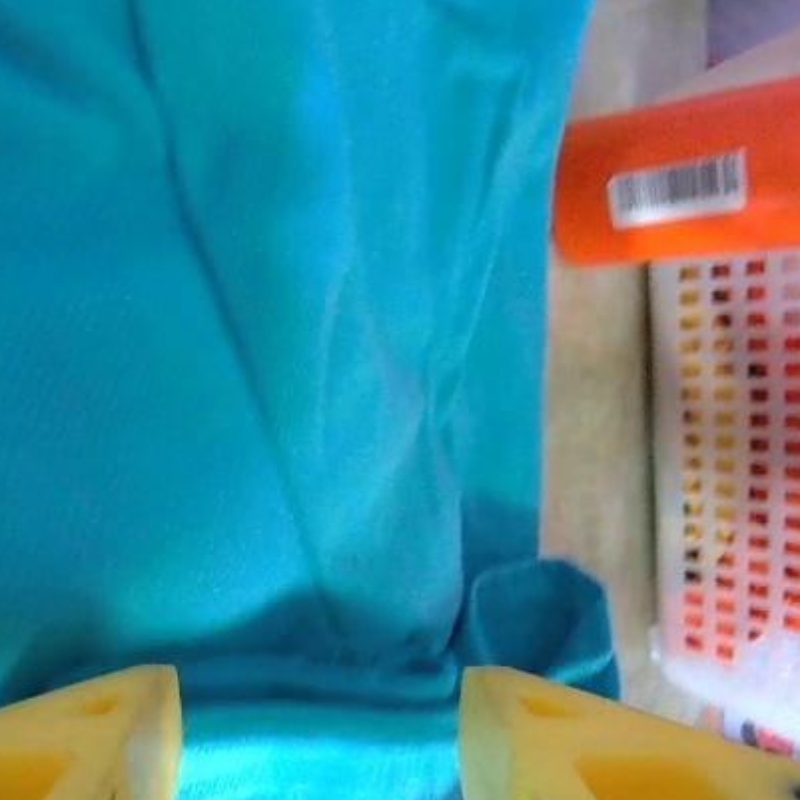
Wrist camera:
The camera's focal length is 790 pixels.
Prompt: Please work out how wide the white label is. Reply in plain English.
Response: Approximately 1.8 cm.

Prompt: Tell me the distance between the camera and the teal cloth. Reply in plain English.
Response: The depth is 11.9 cm.

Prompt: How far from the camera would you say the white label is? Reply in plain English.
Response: It's 24.0 cm away.

